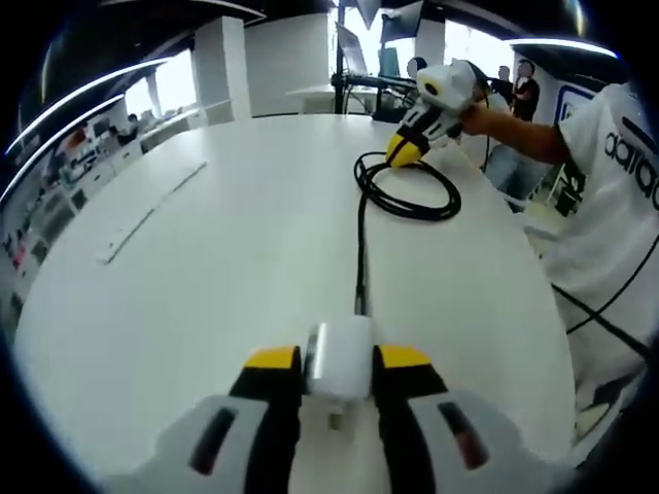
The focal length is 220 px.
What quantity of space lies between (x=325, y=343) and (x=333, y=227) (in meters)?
0.140

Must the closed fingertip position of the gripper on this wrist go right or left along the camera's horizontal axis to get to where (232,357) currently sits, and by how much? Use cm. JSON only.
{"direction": "left", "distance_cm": 7.0}

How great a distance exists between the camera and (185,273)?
0.593ft

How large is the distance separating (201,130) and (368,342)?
988mm

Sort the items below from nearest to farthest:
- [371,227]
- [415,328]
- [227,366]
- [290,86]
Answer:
[227,366], [415,328], [371,227], [290,86]

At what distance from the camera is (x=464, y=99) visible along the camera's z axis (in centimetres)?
20.4

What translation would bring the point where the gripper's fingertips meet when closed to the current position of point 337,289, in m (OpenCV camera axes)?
(0.005, -0.015, 0.047)

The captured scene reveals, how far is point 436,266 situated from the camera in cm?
18.6

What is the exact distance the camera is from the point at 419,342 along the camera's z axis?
0.136m

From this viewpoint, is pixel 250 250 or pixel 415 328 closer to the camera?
pixel 415 328

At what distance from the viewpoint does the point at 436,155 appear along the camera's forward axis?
1.275 ft

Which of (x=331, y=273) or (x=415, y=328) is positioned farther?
(x=331, y=273)

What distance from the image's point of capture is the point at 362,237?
0.686 feet

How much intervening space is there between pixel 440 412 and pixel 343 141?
1.546ft

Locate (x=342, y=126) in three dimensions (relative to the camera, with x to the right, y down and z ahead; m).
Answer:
(0.024, -0.328, 0.530)

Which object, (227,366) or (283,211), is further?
(283,211)

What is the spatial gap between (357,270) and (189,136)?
89.4cm

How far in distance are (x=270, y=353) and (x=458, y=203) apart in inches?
10.91

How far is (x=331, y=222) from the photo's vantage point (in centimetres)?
23.1

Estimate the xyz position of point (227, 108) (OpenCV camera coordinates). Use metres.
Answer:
(-1.946, -2.508, 3.018)

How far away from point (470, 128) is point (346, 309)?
327 mm

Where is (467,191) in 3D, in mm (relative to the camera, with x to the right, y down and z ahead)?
(212, -85, 287)

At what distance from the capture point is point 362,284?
17.1 cm

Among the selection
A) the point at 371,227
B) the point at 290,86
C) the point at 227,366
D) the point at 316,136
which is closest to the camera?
the point at 227,366

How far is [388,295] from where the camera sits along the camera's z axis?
16.6 centimetres

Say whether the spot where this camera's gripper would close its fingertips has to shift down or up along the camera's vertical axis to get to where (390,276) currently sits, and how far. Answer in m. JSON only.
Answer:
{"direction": "up", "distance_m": 0.024}

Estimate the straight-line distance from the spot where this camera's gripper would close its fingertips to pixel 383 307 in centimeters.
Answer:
5.4
